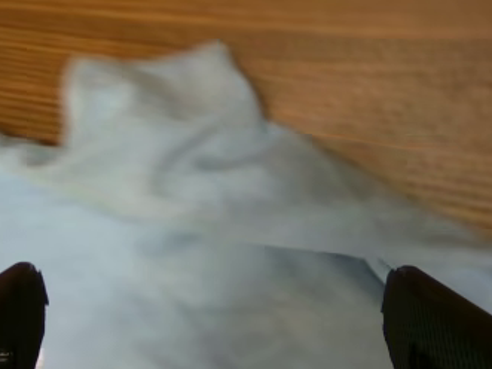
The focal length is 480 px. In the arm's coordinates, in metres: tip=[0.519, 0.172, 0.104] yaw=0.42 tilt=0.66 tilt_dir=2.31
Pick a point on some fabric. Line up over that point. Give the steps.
Fabric: at (214, 243)
Where the gripper would land: (272, 250)
Offset right in the image ~ -0.023 m
Offset up in the image ~ 0.002 m
Image right, in the arm's axes = (cos(yaw), sin(yaw)) = (cos(0.42), sin(0.42)) = (0.913, 0.408)
Image up, in the arm's axes = (-sin(yaw), cos(yaw)) = (-0.408, 0.913)
Move = offset right * image right + offset up * image up = -0.023 * (0.913, 0.408) + 0.002 * (-0.408, 0.913) = (-0.022, -0.008) m
New position = tip + move = (0.519, 0.172) + (-0.022, -0.008) = (0.497, 0.164) m
Length of the move = sqrt((-0.022)**2 + (-0.008)**2) = 0.023 m
Lined up before moving (within 0.02 m)? 0.023 >= 0.02, so no
